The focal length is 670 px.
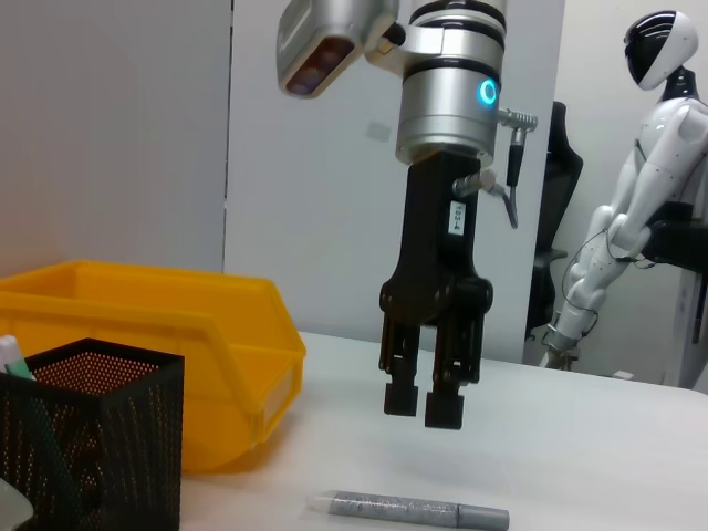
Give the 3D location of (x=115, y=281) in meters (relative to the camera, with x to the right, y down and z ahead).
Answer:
(-0.201, 0.012, 0.592)

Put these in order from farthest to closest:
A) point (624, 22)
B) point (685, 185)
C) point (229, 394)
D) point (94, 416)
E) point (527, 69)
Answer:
1. point (624, 22)
2. point (685, 185)
3. point (527, 69)
4. point (229, 394)
5. point (94, 416)

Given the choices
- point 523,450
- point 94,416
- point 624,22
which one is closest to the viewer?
point 94,416

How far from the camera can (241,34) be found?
2.816ft

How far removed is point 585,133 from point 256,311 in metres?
2.33

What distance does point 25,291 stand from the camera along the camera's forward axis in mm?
531

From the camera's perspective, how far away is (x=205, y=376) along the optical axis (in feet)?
1.51

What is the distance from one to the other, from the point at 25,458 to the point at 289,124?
0.59 meters

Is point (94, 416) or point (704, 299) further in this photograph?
point (704, 299)

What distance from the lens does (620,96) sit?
2.55 metres

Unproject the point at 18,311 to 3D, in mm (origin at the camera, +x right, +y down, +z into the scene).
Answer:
(-227, 30, 471)

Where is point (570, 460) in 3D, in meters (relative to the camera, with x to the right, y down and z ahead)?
(0.180, 0.155, 0.547)

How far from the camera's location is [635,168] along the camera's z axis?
81.03 inches

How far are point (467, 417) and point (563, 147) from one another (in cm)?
217.6

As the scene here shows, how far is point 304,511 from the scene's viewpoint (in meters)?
0.44

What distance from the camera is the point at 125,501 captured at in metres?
0.36

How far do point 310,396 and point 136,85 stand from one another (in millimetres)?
352

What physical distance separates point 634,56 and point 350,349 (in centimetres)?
159.4

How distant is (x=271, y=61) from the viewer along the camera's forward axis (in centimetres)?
85.6

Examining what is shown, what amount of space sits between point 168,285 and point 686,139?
1.69m

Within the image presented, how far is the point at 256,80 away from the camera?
86.3 centimetres

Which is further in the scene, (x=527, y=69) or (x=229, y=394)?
(x=527, y=69)

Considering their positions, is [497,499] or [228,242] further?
[228,242]
